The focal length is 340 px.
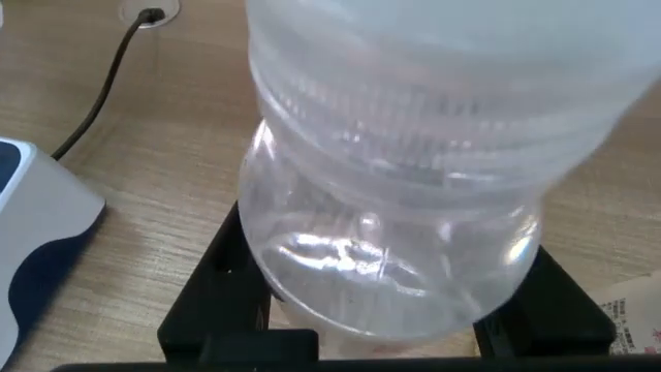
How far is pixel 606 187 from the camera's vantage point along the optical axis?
0.249 metres

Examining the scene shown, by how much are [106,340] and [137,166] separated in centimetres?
11.4

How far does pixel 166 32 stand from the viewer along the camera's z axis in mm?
312

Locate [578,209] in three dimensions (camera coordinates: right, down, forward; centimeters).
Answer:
(18.0, 1.8, 23.8)

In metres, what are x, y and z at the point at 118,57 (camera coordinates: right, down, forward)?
(-0.163, -0.099, 0.259)

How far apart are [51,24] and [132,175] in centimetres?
20.3

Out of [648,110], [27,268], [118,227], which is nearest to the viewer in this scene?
[27,268]

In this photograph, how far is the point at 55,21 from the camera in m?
0.313

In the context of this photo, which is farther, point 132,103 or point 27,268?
point 132,103

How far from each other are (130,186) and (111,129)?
57 mm

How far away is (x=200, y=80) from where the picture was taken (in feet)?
0.928

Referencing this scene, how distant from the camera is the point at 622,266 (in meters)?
0.218

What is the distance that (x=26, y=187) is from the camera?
15.7 centimetres

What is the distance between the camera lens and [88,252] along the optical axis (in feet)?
0.668

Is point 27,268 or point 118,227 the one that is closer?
point 27,268

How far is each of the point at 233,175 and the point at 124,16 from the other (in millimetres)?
221

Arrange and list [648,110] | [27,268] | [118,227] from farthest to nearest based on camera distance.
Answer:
[648,110] → [118,227] → [27,268]

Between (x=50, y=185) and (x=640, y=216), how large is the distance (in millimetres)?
373

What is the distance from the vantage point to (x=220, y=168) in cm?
24.0

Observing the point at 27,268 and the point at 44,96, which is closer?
the point at 27,268

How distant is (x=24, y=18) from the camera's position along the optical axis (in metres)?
0.312

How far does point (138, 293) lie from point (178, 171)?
0.085 m

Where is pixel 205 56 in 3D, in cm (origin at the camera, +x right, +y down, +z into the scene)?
(-10.9, -11.4, 29.8)
